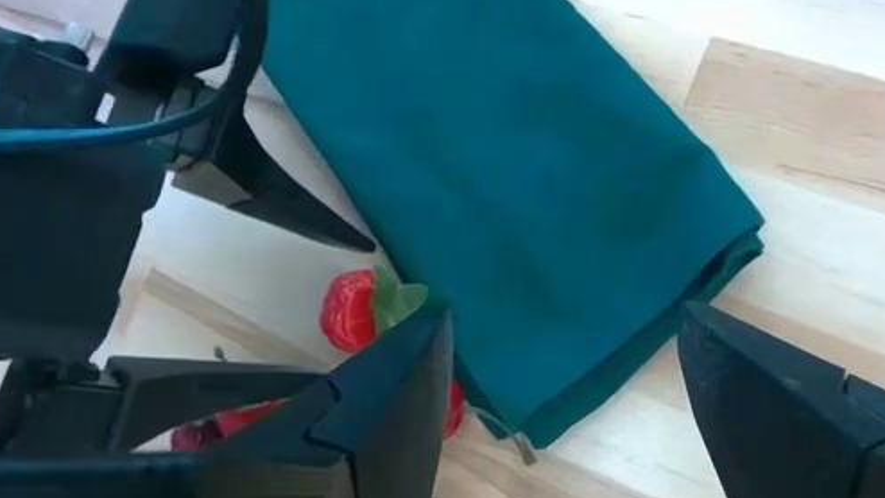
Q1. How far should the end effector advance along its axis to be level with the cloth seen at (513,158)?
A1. around 0.121 m

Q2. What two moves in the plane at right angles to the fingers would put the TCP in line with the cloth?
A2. left 0.016 m, up 0.003 m

